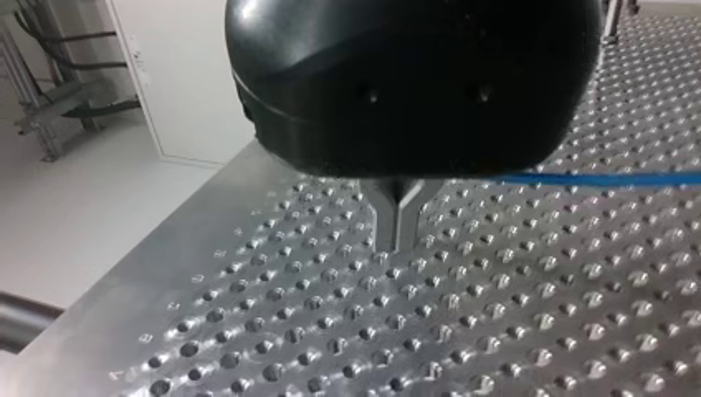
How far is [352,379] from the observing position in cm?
20.2

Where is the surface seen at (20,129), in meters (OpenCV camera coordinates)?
(-1.120, -0.281, 1.680)

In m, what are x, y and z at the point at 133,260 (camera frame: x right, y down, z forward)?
(-0.120, 0.025, 0.270)

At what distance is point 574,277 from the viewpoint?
0.241m

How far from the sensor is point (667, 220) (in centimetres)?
27.0

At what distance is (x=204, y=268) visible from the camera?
0.261 meters

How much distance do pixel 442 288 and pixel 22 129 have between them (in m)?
1.851

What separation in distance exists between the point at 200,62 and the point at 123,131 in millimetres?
687

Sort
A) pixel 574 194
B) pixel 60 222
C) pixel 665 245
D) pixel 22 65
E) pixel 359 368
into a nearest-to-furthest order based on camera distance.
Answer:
pixel 359 368 < pixel 665 245 < pixel 574 194 < pixel 60 222 < pixel 22 65

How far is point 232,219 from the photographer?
0.970 ft

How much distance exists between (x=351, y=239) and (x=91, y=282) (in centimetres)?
123.2

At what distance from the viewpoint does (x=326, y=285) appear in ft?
0.807

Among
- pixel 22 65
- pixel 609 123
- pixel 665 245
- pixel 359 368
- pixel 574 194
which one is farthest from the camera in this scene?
pixel 22 65

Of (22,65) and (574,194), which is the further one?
(22,65)

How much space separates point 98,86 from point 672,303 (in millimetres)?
2076

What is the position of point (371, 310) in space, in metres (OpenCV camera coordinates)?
(0.007, 0.044, 0.232)

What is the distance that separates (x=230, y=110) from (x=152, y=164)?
41.2cm

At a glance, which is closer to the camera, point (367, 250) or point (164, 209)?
point (367, 250)

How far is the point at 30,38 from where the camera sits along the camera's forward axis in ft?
5.756

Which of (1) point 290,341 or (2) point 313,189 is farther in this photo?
(2) point 313,189

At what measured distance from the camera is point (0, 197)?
1.636 metres

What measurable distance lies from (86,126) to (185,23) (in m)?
0.805

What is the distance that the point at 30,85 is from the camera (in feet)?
5.543
